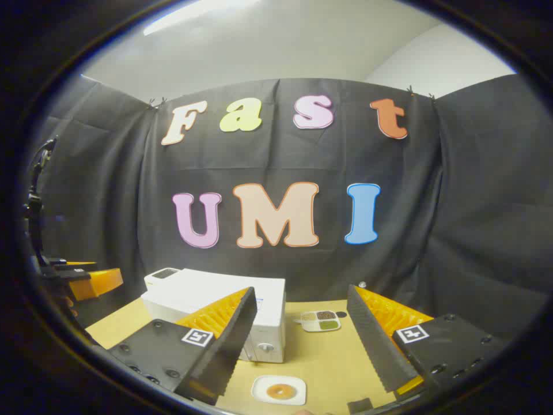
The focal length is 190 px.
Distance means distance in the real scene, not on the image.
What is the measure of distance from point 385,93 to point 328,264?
1.143 metres

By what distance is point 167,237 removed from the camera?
2.707 ft

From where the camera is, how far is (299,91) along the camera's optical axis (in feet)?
2.625

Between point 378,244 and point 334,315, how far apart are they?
426mm

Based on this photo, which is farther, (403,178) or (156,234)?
(156,234)

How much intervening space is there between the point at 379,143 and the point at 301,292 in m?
0.907

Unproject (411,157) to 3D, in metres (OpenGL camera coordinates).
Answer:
(0.672, 0.299, -0.720)

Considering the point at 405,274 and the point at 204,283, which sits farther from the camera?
the point at 405,274

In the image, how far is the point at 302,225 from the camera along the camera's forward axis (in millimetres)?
777

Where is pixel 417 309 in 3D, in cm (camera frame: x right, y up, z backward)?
(76.1, -65.2, -63.4)

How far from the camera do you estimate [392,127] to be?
0.734 meters

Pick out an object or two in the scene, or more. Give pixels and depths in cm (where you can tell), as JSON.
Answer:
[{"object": "white plate", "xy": [279, 390]}, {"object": "microwave", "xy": [208, 296], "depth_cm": 47.7}, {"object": "small divided dish", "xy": [321, 320], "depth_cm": 62.3}]

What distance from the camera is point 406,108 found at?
0.725 metres

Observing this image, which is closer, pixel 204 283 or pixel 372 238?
pixel 204 283

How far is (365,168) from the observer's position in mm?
750

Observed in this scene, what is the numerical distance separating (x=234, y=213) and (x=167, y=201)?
15.09 inches

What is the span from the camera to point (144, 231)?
0.788 m

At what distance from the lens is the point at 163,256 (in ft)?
2.669
